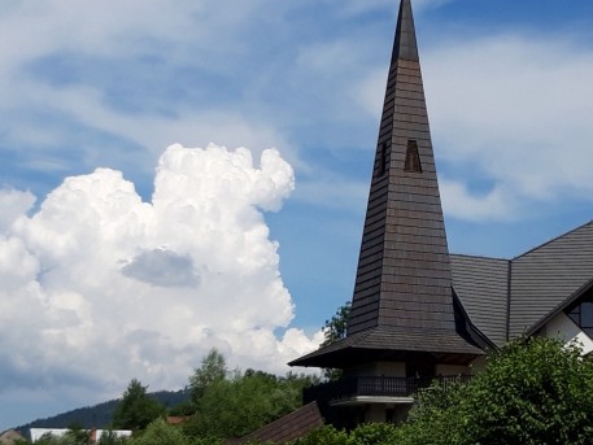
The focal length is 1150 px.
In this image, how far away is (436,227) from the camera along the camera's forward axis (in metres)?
50.0

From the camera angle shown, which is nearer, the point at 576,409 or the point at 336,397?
the point at 576,409

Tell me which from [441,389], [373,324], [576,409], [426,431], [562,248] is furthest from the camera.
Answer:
[562,248]

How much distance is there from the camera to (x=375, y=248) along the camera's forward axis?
49919 mm

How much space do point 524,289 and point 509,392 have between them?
117 feet

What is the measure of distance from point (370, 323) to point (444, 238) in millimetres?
5302

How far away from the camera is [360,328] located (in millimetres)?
48934

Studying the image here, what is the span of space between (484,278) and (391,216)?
8073 millimetres

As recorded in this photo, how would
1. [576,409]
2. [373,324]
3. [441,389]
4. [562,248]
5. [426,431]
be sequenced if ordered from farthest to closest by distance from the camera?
[562,248], [373,324], [441,389], [426,431], [576,409]

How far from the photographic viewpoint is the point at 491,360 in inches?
811

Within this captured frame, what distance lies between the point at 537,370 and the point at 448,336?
2909 cm

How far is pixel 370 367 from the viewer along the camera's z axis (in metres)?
47.8

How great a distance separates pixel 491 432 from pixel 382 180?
107ft

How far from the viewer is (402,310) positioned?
158ft

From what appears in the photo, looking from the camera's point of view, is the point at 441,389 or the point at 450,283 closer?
the point at 441,389

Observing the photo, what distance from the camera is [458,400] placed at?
2193 cm

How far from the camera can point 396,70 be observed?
169 feet

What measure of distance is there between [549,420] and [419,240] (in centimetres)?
3147

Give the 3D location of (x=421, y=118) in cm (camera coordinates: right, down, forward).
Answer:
(560, -466, 5124)

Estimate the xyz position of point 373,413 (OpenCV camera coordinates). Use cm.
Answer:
(314, 778, 4688)

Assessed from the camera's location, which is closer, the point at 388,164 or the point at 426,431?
the point at 426,431

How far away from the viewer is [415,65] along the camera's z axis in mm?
51930

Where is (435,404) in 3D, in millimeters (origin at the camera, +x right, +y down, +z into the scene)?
(3257, 4261, 26800)
